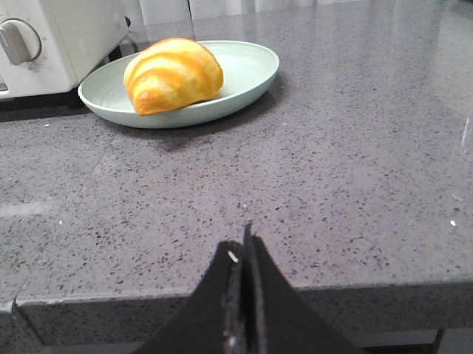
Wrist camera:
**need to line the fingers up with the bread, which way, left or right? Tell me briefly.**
Should be left.

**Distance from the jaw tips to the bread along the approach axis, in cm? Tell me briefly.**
Estimated 18.0 cm.

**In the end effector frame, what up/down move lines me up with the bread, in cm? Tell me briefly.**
Go 4.2 cm up.

